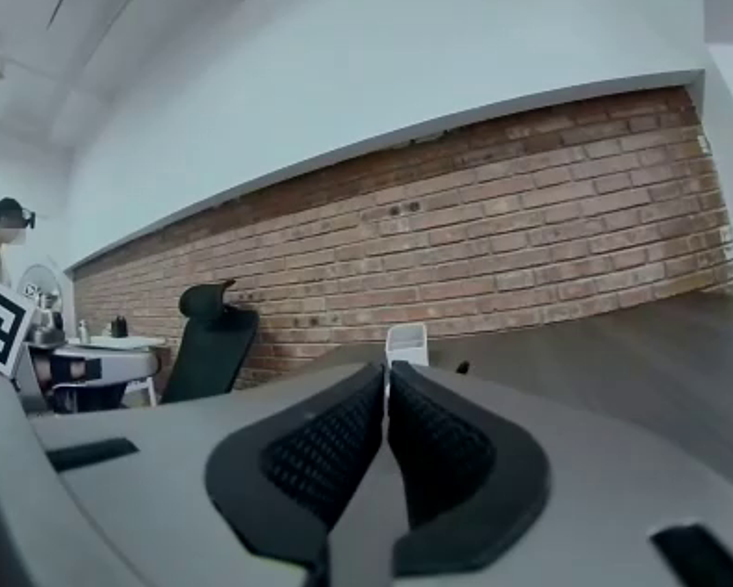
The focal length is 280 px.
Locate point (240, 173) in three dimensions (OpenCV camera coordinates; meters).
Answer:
(-0.555, -0.491, 1.084)

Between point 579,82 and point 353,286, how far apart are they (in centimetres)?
101.1

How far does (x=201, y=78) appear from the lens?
1224mm

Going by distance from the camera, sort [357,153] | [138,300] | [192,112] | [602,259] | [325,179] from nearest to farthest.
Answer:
[602,259], [357,153], [325,179], [192,112], [138,300]

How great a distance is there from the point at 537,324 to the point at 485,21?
1.019 metres

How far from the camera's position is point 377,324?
1.008m

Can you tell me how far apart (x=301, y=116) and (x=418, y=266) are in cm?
73.0

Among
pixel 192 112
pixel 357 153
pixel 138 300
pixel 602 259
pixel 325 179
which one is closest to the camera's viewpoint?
pixel 602 259

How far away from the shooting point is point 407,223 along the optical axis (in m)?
0.929

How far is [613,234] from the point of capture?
652 millimetres

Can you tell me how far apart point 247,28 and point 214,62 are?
0.926ft

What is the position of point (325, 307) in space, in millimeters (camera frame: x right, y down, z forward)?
(-157, 55, 1098)

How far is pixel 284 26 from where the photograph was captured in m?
0.947

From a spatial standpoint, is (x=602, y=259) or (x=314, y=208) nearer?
(x=602, y=259)

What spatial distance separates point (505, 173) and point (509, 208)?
119 millimetres

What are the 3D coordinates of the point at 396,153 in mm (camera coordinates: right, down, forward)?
(103, -504, 920)

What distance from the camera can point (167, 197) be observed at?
53.30 inches

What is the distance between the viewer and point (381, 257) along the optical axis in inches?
38.65

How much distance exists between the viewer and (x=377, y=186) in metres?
0.964

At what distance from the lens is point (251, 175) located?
1056mm

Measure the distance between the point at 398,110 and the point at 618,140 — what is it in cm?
74.7

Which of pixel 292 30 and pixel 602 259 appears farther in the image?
pixel 292 30

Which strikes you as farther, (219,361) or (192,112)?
(192,112)
